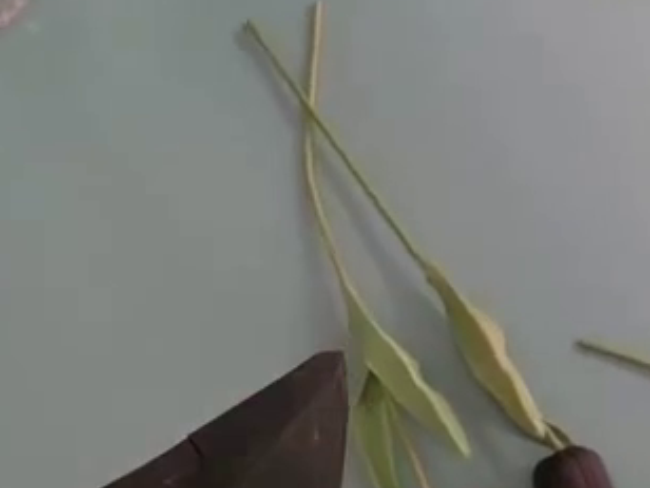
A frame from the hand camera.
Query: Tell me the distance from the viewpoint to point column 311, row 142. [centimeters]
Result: It's 38.3 centimeters away.
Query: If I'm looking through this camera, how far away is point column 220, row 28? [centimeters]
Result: 41.1 centimeters.
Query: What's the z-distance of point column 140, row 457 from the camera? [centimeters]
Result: Close to 34.4 centimeters.
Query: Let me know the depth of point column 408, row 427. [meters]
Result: Its depth is about 0.325 meters.
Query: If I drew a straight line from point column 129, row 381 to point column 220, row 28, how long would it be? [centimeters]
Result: Roughly 20.0 centimeters.
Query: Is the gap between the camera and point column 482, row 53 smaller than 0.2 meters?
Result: No.
